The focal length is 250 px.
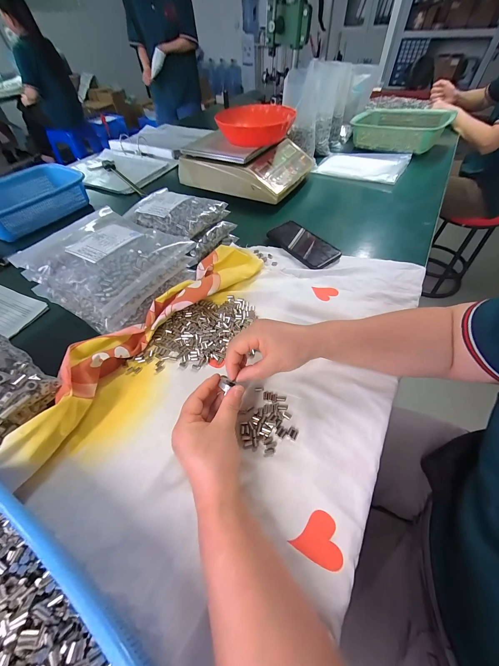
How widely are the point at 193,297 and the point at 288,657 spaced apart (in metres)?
0.38

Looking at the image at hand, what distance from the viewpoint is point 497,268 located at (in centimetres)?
160.6

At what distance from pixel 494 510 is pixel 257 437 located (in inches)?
8.43

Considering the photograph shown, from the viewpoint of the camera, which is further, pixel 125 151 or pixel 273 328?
pixel 125 151

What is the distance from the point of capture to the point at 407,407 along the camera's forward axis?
19.11 inches

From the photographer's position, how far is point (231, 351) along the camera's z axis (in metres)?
0.28

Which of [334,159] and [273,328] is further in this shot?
[334,159]

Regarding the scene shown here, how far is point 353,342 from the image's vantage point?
293 millimetres

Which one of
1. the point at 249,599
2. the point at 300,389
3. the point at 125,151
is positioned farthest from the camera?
the point at 125,151

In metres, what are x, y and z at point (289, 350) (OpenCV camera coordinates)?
(0.046, 0.020, 0.280)

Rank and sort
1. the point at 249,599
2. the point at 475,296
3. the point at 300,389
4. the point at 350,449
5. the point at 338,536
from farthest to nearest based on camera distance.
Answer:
the point at 475,296 → the point at 300,389 → the point at 350,449 → the point at 338,536 → the point at 249,599

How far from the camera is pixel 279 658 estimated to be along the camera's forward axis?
6.21 inches

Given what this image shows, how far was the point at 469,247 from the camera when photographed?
1292 millimetres

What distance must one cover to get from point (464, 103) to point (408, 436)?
137.3 cm

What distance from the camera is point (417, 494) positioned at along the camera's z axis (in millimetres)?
382

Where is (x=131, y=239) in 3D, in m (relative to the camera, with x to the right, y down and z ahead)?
(-0.187, -0.148, 0.389)

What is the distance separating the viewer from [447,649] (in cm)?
26.2

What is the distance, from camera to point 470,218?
1.10m

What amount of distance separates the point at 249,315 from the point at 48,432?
11.80 inches

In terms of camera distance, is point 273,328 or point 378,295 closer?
point 273,328

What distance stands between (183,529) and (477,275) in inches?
86.74

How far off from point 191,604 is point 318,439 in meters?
0.19

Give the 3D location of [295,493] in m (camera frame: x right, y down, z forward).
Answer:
(0.049, 0.173, 0.264)
